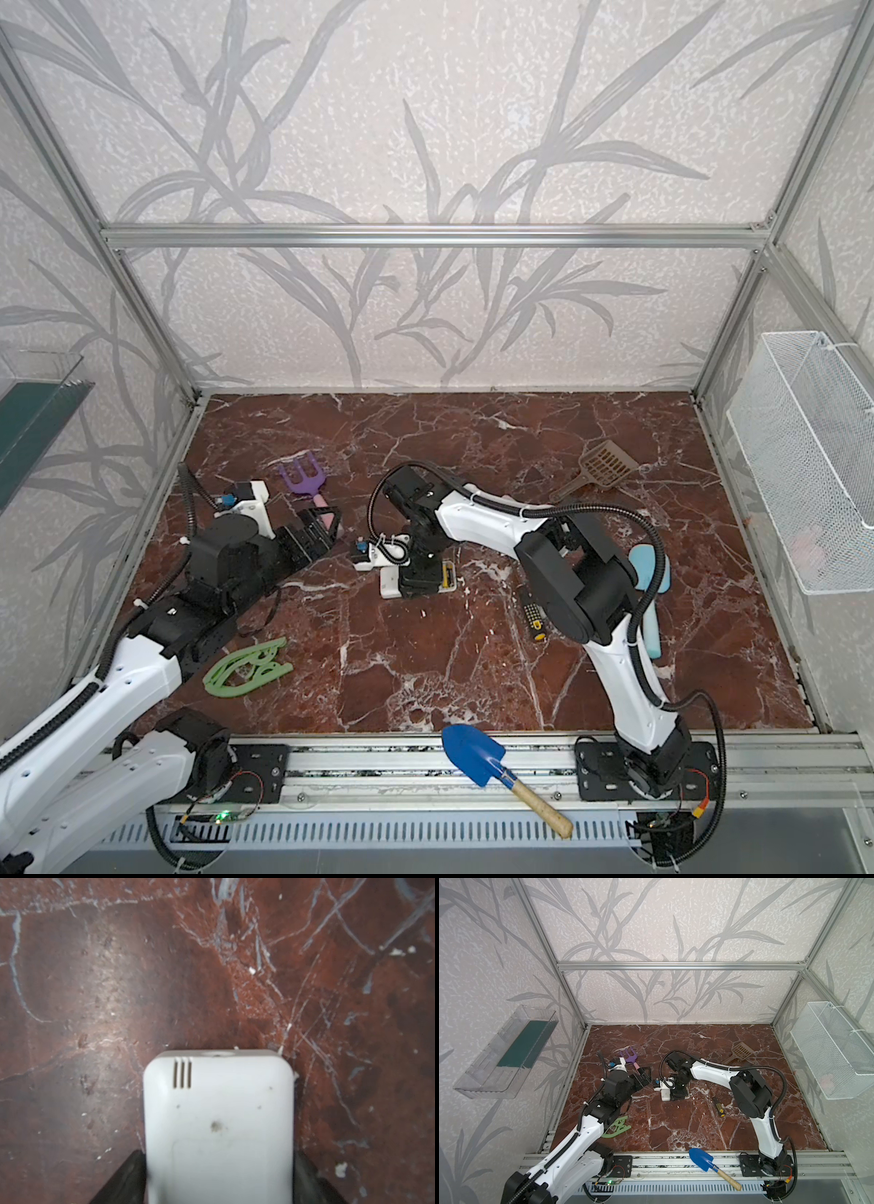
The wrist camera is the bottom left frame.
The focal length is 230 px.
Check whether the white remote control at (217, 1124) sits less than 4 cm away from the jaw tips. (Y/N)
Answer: Y
